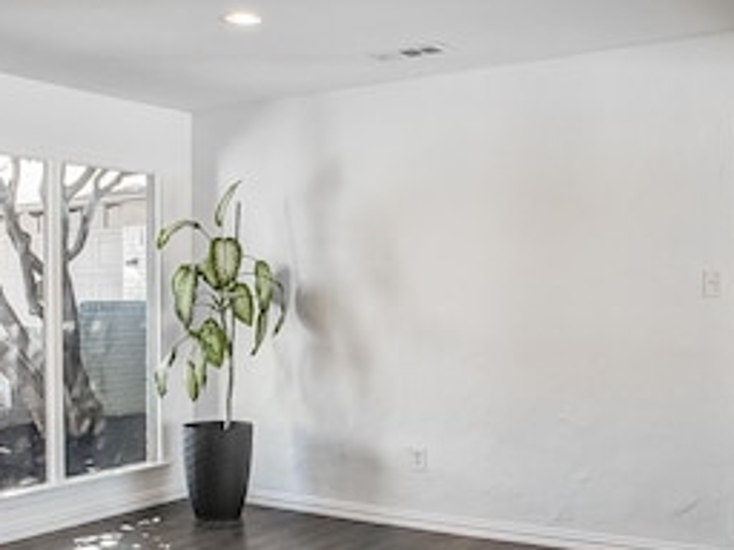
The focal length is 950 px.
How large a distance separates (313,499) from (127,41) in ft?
9.00

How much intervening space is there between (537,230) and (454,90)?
88 cm

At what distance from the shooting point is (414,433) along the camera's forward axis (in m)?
5.10

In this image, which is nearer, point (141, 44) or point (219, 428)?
point (141, 44)

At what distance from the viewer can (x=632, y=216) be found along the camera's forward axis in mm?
4446

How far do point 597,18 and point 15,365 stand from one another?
333 centimetres

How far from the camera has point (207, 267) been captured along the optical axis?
5434 mm

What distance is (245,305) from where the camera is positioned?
212 inches

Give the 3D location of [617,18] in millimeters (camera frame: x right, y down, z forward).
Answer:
(1057, -1077, 4000)

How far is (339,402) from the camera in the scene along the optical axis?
537 cm

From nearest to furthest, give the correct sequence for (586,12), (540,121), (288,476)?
1. (586,12)
2. (540,121)
3. (288,476)

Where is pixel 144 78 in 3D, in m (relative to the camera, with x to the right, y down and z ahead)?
(-1.16, -1.03, 5.00)

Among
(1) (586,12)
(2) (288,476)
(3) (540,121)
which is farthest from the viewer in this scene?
(2) (288,476)

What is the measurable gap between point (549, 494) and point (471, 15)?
2.31m

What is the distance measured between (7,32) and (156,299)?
2.07 metres

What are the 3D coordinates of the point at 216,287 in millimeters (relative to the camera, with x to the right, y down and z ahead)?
(-849, 76, 5360)

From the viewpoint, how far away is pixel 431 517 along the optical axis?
502cm

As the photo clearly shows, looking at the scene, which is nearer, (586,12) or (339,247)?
(586,12)

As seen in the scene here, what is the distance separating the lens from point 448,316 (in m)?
4.99

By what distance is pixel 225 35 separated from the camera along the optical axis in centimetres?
420

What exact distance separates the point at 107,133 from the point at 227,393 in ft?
5.42

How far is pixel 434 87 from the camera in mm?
5036

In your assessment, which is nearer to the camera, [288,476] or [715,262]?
[715,262]
